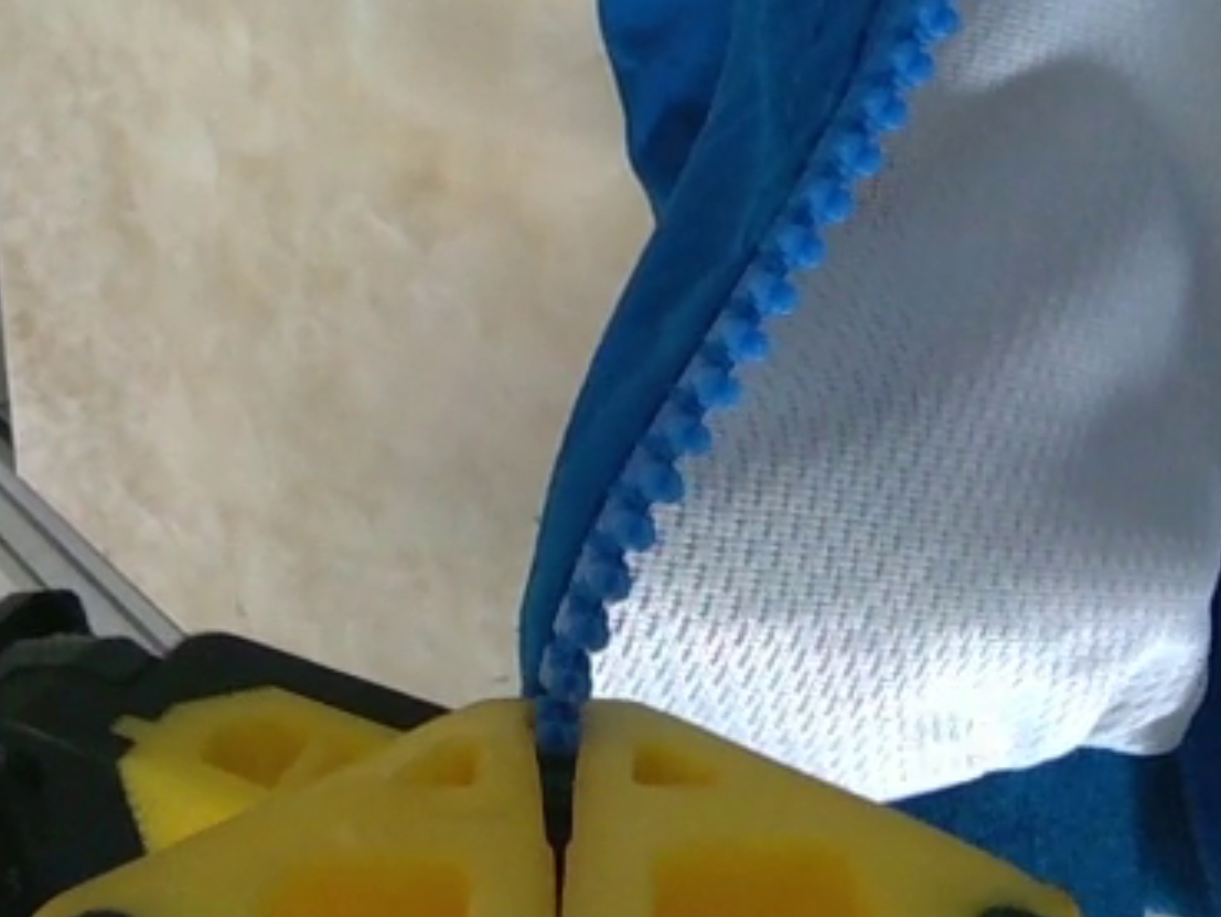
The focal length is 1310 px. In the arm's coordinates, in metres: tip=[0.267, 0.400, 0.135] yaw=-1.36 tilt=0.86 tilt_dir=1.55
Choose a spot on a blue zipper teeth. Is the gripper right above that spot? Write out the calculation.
Blue zipper teeth: pixel (848, 157)
Spot straight below the gripper: (898, 570)
Gap right in the image ≈ 0.007 m (as if seen from straight overhead; perspective puts the point's pixel left of the landing spot)
Gap up in the image ≈ 0.043 m
Image right, in the arm's axes = (cos(yaw), sin(yaw)) = (cos(-1.36), sin(-1.36)) = (0.209, -0.978)
Image up, in the arm's axes = (-sin(yaw), cos(yaw)) = (0.978, 0.209)
Move = gap right * image right + gap up * image up = 0.007 * (0.209, -0.978) + 0.043 * (0.978, 0.209) = (0.044, 0.002) m
New position = tip + move = (0.267, 0.400) + (0.044, 0.002) = (0.311, 0.402) m
Distance to move = sqrt(0.044^2 + 0.002^2) = 0.044 m
Lined up (within 0.02 m)? 0.044 >= 0.02, so no
